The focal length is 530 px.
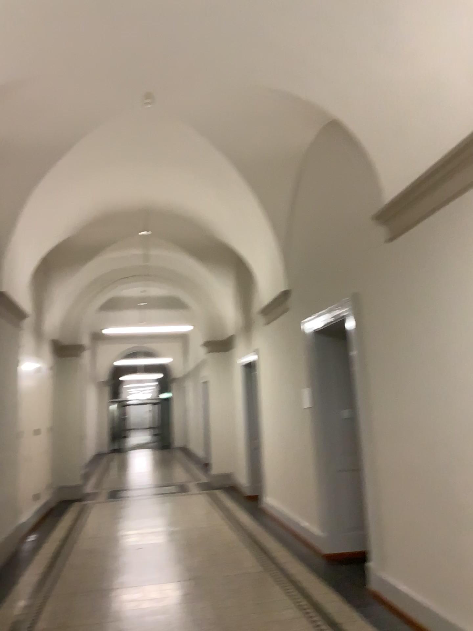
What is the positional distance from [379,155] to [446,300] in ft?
4.27

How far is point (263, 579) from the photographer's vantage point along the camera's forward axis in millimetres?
4613

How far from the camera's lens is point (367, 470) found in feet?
13.7

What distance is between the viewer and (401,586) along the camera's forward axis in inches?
143

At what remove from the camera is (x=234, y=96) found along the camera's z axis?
4949 millimetres

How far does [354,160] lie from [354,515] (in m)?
2.96

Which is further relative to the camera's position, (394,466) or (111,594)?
(111,594)

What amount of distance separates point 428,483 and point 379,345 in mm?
1102

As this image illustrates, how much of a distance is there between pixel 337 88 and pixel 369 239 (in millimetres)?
1185

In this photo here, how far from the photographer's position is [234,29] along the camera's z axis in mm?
4102

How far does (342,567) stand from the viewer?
4.62 metres

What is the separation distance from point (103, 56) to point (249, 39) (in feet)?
4.23

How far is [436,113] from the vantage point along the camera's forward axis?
335 centimetres

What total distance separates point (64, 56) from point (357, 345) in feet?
11.2

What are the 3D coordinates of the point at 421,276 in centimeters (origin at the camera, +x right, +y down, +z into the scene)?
(126, -22, 356)

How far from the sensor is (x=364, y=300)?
14.1 ft

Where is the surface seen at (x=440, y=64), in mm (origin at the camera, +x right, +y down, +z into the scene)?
(1261, -1500, 3223)

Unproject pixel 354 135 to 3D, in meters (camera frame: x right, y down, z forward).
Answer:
(0.93, -1.35, 4.11)

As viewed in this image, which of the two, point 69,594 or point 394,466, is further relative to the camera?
point 69,594

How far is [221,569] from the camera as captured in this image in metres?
4.89
